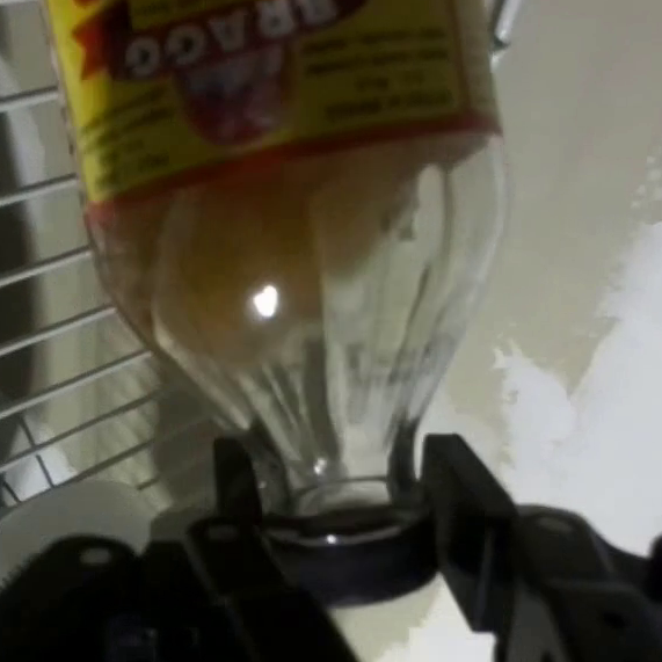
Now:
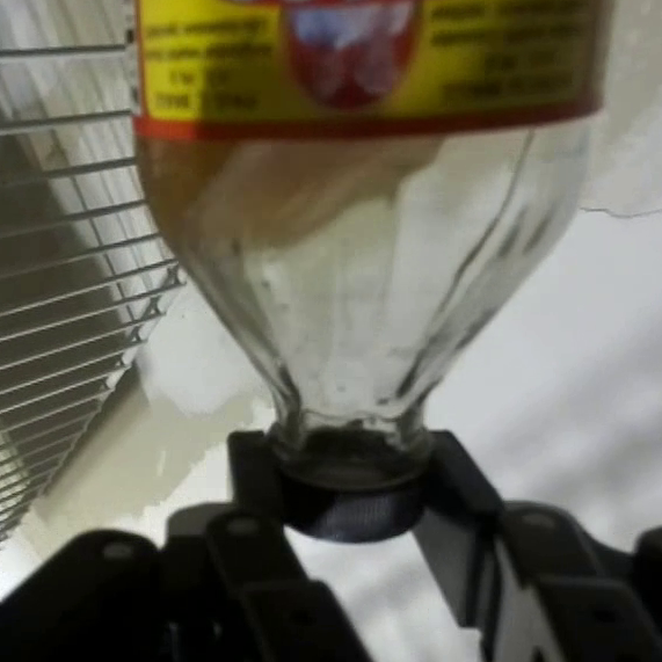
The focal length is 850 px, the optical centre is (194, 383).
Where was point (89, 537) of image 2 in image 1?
on the gripper
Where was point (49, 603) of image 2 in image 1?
on the gripper
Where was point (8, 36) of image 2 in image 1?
hidden
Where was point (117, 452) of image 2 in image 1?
hidden
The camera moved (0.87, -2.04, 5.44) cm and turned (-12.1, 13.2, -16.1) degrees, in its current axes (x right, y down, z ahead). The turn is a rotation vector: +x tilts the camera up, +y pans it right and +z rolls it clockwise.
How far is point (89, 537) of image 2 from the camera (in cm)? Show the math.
Match in image 1: it moves with the camera, so can't triangulate
Estimated depth ≈ 12.1 cm
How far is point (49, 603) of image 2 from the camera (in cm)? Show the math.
Match in image 1: it moves with the camera, so can't triangulate
Estimated depth ≈ 10.7 cm
